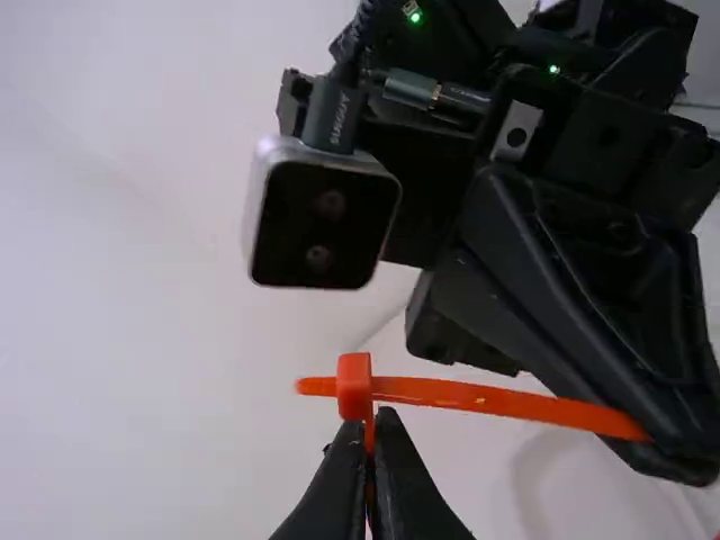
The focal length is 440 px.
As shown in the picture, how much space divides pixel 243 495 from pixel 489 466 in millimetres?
321

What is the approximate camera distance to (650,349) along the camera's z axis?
0.316 ft

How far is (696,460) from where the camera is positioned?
77mm

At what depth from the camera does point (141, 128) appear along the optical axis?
0.802m

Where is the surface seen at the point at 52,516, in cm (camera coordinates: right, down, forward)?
(-29.7, 22.7, 40.8)

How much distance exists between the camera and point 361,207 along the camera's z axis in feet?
0.438

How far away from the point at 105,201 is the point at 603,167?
2.819 feet

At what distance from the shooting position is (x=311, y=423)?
773mm

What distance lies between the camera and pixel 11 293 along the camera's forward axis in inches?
20.99

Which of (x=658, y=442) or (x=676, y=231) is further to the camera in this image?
(x=676, y=231)

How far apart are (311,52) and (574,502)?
76.8 cm

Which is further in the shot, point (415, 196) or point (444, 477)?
point (444, 477)

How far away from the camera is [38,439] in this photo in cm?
44.3

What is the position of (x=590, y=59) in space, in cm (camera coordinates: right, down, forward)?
(10.2, -9.9, 20.1)

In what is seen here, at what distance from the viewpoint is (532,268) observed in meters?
0.105

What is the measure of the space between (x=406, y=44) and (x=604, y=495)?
44.6 centimetres

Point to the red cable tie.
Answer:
[473,396]

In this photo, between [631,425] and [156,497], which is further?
[156,497]
